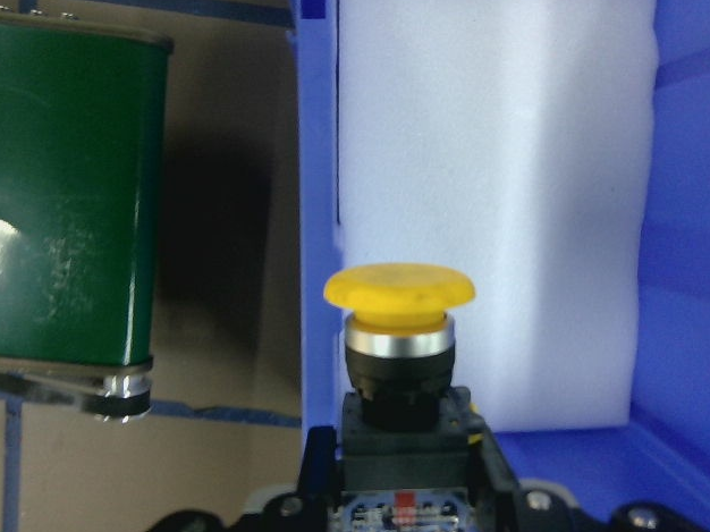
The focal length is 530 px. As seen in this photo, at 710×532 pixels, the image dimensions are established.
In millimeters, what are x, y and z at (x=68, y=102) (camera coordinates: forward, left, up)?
(240, 130, 74)

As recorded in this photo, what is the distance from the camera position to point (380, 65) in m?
0.28

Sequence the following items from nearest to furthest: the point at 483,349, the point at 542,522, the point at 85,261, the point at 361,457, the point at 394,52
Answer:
the point at 542,522 < the point at 361,457 < the point at 85,261 < the point at 394,52 < the point at 483,349

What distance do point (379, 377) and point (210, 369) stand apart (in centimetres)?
21.9

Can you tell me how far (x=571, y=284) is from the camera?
0.988ft

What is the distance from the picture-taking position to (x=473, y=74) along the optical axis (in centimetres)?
28.4

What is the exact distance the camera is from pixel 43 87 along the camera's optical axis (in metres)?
0.24

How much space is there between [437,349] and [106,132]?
0.19 m

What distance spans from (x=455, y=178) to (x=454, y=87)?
0.159ft

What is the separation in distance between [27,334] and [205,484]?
154 mm

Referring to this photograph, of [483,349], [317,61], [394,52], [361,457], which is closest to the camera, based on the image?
[361,457]

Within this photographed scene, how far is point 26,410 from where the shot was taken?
331mm

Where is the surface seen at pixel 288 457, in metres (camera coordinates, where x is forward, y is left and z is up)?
(0.340, 0.043, -0.124)

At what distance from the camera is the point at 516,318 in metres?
0.30

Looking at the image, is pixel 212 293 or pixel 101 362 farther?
pixel 212 293

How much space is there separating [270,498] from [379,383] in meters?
0.04

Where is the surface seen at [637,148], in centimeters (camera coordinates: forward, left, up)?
(29.1, -15.7, 6.6)

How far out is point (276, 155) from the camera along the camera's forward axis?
313mm

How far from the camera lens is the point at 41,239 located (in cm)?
24.7

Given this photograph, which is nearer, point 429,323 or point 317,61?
point 429,323

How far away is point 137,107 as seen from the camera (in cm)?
24.2

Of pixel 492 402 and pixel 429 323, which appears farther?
pixel 492 402

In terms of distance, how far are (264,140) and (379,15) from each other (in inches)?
3.71
